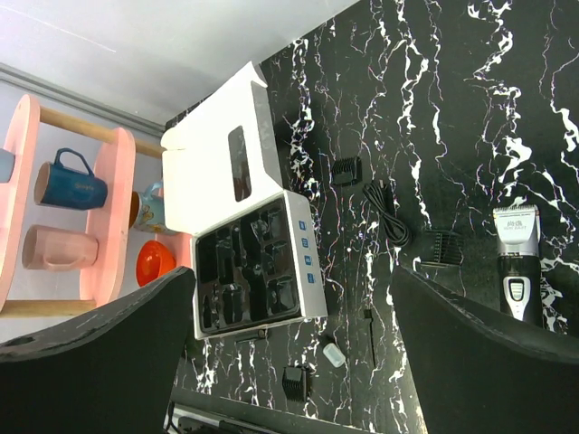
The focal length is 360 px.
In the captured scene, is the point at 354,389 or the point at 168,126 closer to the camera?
the point at 354,389

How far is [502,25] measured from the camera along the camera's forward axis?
46.0 cm

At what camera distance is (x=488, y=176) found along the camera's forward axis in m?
0.441

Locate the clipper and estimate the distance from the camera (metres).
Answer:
(518, 258), 0.372 metres

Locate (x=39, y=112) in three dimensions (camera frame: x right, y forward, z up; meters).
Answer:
(-0.433, 0.598, 0.185)

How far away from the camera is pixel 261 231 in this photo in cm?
63.4

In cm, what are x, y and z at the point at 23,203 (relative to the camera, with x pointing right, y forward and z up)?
(-42.4, 55.2, 2.7)

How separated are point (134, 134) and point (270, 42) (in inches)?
19.26

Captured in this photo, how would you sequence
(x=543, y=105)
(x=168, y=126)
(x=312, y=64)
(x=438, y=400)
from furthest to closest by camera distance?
(x=168, y=126), (x=312, y=64), (x=543, y=105), (x=438, y=400)

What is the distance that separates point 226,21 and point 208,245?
17.15 inches

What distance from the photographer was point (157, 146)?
81.8cm

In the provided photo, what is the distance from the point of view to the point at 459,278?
1.459 ft

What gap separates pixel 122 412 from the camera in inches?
3.41

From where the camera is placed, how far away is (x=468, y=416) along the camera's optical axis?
81mm

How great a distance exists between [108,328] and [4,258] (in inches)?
21.91

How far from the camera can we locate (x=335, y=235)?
57.9cm

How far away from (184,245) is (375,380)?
50.9cm

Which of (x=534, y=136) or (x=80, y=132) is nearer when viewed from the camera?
(x=534, y=136)
